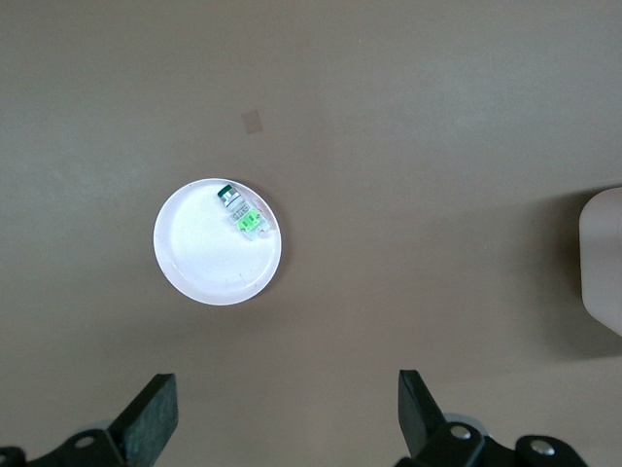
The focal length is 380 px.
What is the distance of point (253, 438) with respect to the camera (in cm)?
60.9

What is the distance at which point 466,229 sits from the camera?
539 millimetres

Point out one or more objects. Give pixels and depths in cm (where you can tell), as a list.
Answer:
- small green-and-clear component (243,213)
- pink plate (199,257): 55.8 cm

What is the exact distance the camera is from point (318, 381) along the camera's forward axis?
587mm

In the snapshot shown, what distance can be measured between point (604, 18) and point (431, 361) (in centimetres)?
52.0

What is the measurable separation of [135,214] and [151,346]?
0.683 feet

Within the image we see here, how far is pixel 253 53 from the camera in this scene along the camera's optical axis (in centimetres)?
50.8

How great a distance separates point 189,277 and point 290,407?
0.259m

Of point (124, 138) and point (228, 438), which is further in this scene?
point (228, 438)

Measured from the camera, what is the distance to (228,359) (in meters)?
0.586

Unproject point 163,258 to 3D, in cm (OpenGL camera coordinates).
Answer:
(-22.0, -3.0, -54.9)

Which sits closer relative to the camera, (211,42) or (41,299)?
(211,42)

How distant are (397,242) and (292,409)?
1.022 ft

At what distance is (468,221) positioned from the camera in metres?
0.537

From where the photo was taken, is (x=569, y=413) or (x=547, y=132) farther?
(x=569, y=413)

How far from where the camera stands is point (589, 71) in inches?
19.59

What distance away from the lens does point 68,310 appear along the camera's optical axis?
582 mm

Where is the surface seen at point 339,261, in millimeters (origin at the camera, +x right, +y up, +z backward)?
(37, -34, -553)
